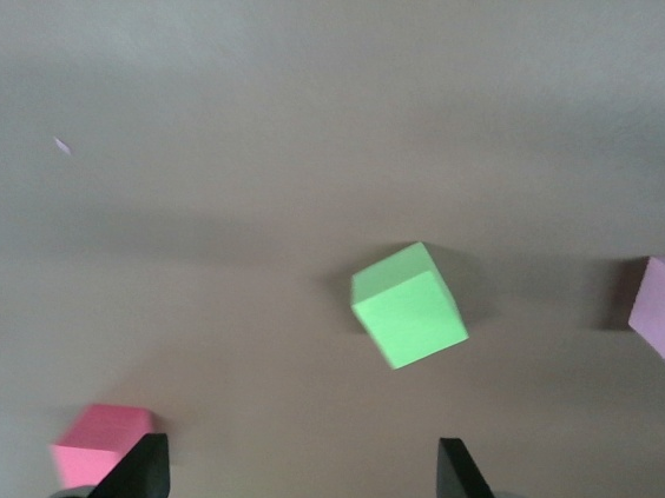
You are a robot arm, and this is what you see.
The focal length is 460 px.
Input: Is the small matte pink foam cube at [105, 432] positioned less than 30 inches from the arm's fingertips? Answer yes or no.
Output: Yes.
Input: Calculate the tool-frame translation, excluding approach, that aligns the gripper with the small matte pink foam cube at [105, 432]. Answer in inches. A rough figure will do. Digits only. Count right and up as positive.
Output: -8, -4
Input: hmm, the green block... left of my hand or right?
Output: right
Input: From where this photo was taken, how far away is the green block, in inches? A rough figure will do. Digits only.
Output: 12
